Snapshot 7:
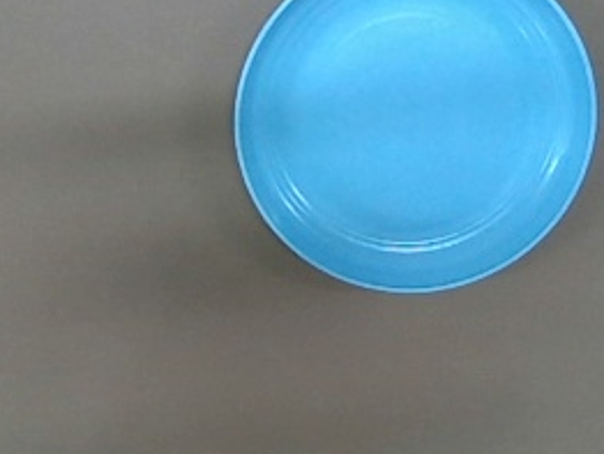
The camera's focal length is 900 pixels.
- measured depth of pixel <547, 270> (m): 0.548
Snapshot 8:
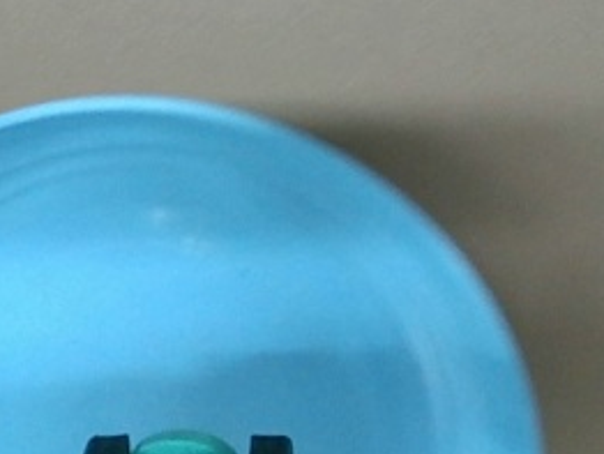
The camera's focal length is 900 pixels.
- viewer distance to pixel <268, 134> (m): 0.204
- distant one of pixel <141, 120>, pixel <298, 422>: pixel <298, 422>
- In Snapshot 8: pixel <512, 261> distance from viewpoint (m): 0.237
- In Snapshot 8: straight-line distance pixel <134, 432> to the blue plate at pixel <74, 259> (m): 0.050
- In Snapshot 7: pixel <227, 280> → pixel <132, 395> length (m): 0.099
